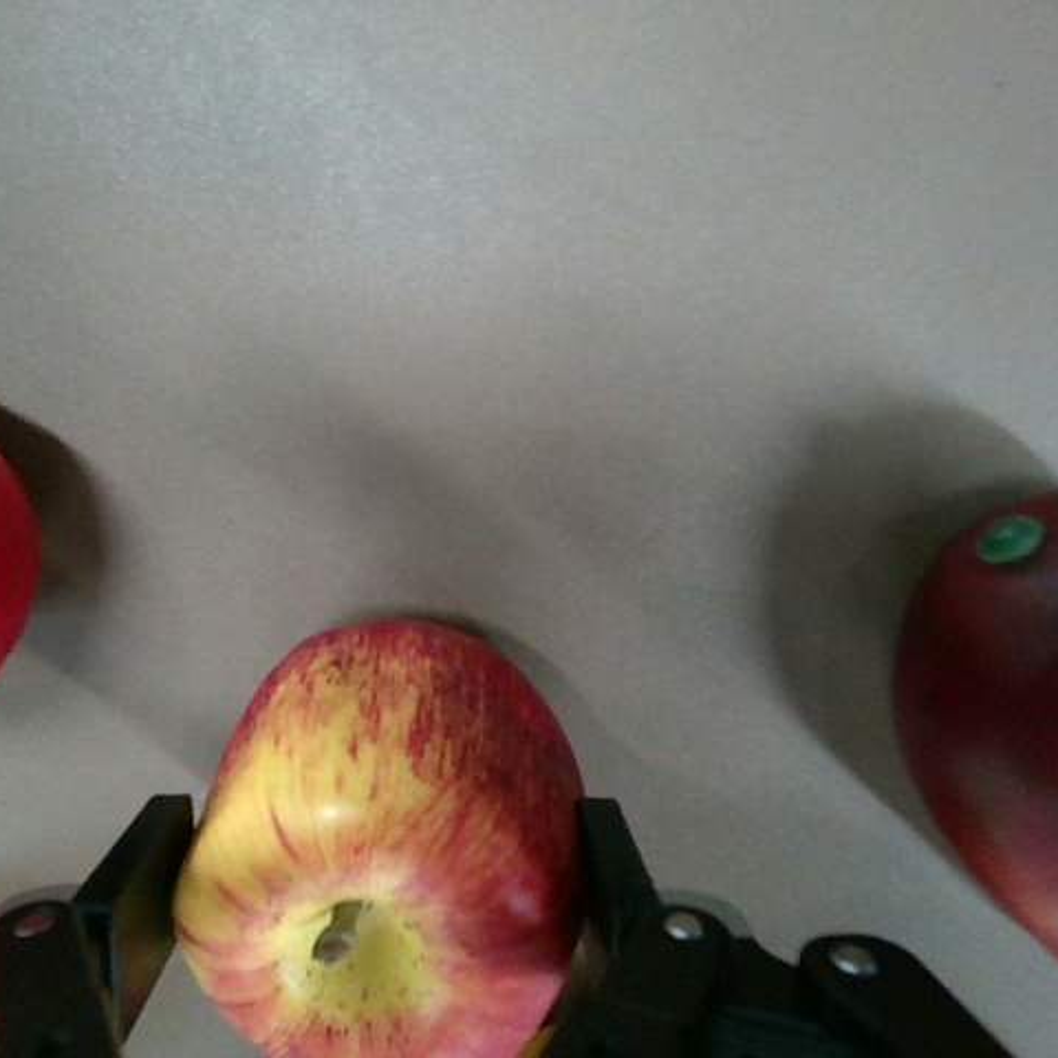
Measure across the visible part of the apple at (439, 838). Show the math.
Real size ≈ 6.1 cm
Edge pixels: (195, 838), (576, 838)
Size in the image = 576 - 195 = 381 px
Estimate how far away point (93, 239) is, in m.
0.167
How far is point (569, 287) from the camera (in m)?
0.161
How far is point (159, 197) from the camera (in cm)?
16.4
